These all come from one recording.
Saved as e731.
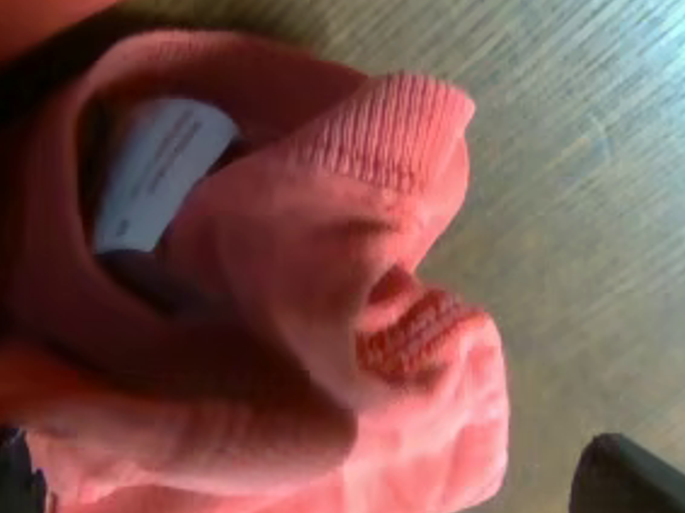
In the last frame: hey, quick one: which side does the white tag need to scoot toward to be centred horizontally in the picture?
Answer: Right.
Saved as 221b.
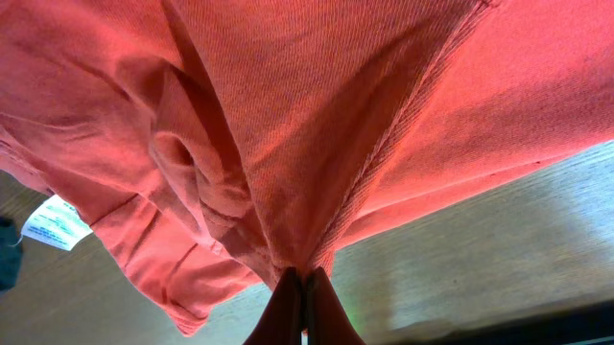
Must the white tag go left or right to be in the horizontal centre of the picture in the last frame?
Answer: Right.
